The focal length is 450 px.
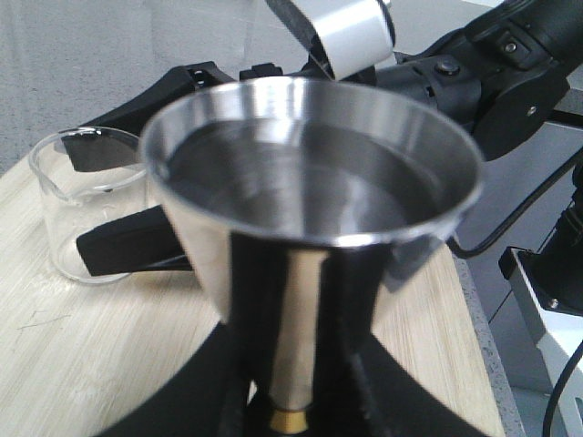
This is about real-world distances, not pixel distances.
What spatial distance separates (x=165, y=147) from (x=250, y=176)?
0.078 ft

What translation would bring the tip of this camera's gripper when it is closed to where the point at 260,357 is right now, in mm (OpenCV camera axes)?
(-5, -7, -41)

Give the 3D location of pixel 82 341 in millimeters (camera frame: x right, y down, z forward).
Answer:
(-89, 60, 193)

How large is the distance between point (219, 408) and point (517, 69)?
23.8 centimetres

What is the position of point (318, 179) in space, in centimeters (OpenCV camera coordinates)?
(0.6, -0.5, 10.7)

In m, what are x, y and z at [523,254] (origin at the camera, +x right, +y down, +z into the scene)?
(0.244, 0.057, 0.478)

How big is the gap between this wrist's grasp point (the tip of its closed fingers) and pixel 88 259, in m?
0.113

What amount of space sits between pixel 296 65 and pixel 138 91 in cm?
21.8

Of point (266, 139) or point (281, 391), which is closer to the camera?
point (281, 391)

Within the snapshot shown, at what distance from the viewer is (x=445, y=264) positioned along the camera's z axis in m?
0.280

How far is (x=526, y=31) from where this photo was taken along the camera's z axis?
9.45 inches

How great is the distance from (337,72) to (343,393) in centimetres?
14.2

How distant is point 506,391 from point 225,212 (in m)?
0.202

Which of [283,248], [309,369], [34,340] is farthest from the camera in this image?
[34,340]

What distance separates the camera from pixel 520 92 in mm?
241

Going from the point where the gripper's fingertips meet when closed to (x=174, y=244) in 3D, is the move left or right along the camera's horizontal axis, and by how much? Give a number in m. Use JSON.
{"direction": "left", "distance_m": 0.050}

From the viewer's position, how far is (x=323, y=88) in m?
0.102

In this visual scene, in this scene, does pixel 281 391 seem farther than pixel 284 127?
No

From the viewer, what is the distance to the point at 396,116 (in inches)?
3.86

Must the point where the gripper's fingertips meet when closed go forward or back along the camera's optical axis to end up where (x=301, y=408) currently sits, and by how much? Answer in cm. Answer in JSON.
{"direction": "back", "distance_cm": 3.4}

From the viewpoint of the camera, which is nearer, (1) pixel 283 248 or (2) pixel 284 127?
(1) pixel 283 248

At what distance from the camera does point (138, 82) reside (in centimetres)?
44.7

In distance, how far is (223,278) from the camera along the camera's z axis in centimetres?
6.4

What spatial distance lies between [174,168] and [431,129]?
5.3 centimetres

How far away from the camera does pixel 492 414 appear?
202 mm

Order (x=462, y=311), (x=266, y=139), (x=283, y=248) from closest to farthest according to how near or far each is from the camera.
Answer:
1. (x=283, y=248)
2. (x=266, y=139)
3. (x=462, y=311)

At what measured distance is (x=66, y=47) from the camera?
481 millimetres
